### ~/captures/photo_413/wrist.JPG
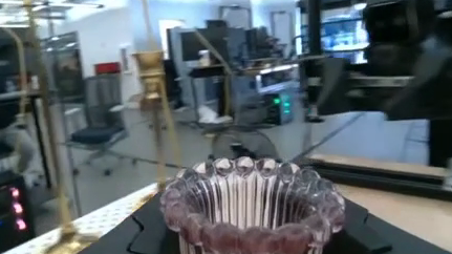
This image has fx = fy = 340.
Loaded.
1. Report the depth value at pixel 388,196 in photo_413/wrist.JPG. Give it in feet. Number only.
2.2
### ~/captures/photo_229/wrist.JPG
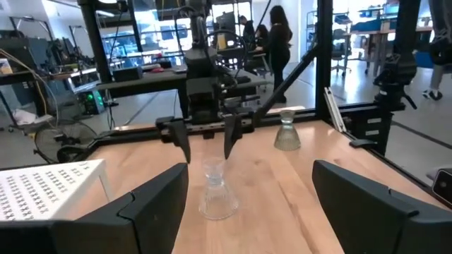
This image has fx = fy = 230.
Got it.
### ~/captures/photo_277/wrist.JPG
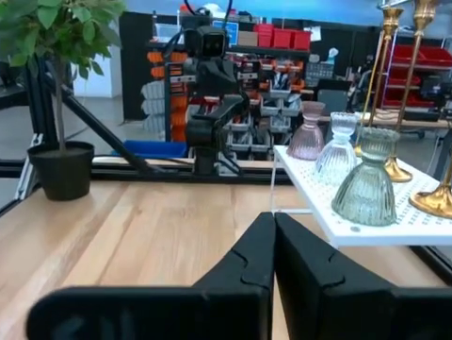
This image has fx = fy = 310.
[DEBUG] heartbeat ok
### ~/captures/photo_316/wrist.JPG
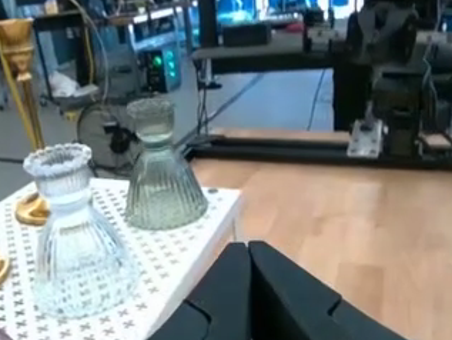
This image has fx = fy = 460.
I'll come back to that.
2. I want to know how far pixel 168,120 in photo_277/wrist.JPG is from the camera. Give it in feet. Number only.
9.3
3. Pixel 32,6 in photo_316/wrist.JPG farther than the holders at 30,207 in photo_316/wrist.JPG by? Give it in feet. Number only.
12.5
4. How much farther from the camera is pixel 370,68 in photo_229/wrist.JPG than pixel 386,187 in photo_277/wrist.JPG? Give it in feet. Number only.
15.7
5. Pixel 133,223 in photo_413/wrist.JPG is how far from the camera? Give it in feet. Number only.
0.2
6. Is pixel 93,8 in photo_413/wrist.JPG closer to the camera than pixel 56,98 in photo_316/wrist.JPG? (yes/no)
No
